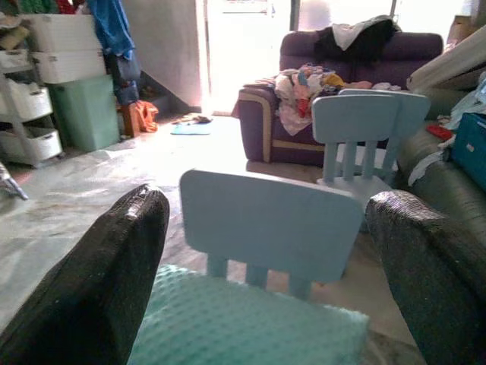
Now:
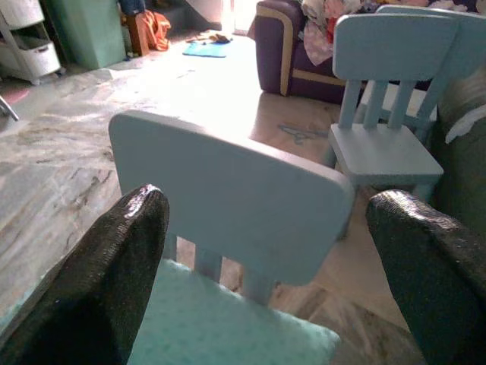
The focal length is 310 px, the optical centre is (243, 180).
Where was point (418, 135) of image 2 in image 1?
[386, 182]
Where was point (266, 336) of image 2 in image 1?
[317, 314]
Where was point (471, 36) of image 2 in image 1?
[409, 107]
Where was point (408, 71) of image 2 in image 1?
[370, 133]
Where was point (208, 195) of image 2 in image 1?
[260, 219]
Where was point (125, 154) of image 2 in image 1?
[194, 198]
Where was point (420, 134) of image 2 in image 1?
[388, 181]
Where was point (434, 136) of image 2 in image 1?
[399, 182]
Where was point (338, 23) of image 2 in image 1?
[314, 102]
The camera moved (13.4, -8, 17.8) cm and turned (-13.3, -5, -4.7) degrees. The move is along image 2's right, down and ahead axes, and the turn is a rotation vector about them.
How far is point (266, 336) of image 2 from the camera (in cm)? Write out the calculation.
Same point in image 1: (317, 314)
Lens distortion: small
Without the rotation = (317, 314) rotated by (13.3, 5, 4.7) degrees = (332, 243)
Disparity in y = 243 - 336 = -93 px
Pixels from centre = 243 - 180 = 63 px
Depth = (focal length × move down - pixels from centre × move ahead) / disparity = (310 × (-8) - 63 × 17.8) / (-93) = (-2480 - 1121.4) / (-93) = -3601.4 / (-93) = 38.7 cm
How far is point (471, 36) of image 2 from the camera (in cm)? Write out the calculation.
Same point in image 1: (409, 107)
Lens distortion: small
Without the rotation = (409, 107) rotated by (13.3, 5, 4.7) degrees = (472, 36)
Disparity in x = 472 - 471 = 1 px, too small to triangulate
Depth by eye ≈ 92.6 cm
